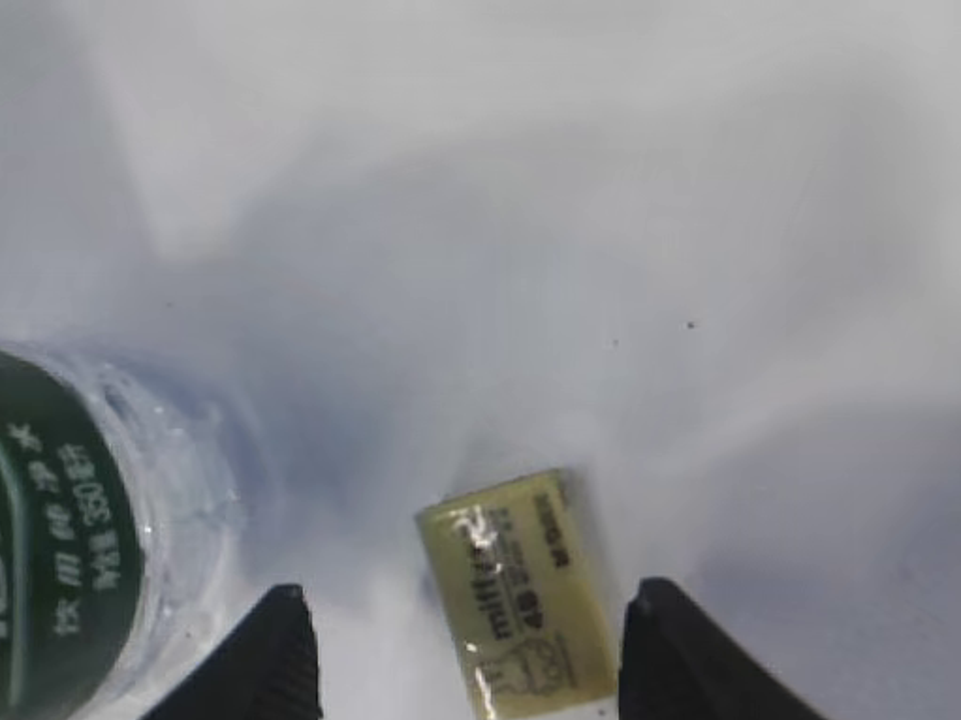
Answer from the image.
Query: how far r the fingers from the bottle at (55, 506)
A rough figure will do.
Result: 5 centimeters
